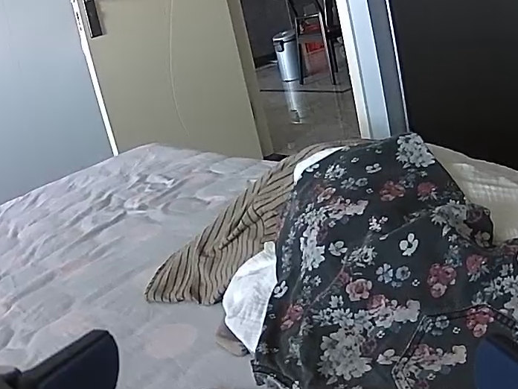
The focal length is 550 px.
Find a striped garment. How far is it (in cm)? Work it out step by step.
Location: (228, 247)
Opposite edges: (172, 303), (316, 145)
Apparent size = √((316 - 172)² + (303 - 145)²) = 214 px
True size ≈ 29.9 cm
Depth = focal length × true size / apparent size = 550 × 29.9 / 214 = 76.8 cm
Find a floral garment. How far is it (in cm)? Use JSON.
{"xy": [384, 291], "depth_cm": 50.4}
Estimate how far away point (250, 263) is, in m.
0.691
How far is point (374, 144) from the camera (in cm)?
64.4
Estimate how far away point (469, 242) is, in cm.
48.7
